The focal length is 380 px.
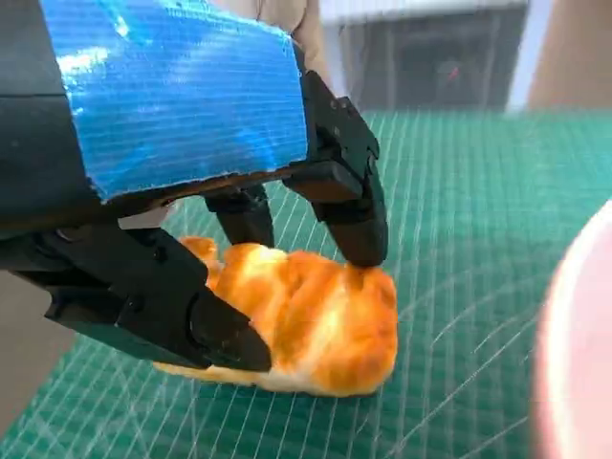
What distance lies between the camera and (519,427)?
0.489 feet

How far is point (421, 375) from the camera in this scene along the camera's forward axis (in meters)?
0.171

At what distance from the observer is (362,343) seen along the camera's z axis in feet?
0.477

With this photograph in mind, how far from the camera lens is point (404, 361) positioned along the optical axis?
0.579ft

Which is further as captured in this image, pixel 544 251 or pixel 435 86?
pixel 435 86

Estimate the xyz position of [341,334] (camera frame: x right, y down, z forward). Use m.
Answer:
(0.015, 0.040, 0.148)

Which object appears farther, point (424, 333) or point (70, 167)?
point (424, 333)

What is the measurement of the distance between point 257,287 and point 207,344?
0.201ft

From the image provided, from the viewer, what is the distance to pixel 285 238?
0.812 ft

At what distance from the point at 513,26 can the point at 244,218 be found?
1.051 meters

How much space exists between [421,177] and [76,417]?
0.253 meters

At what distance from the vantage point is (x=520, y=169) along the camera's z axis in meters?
0.262

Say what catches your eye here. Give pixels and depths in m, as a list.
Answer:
- bread (306, 320): 0.147 m

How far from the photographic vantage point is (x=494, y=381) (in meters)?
0.164

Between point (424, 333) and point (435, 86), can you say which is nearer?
point (424, 333)

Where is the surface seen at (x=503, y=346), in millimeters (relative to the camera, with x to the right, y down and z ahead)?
(93, 54, 174)

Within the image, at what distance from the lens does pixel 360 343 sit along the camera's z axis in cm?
14.5

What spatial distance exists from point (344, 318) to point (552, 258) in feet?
0.437
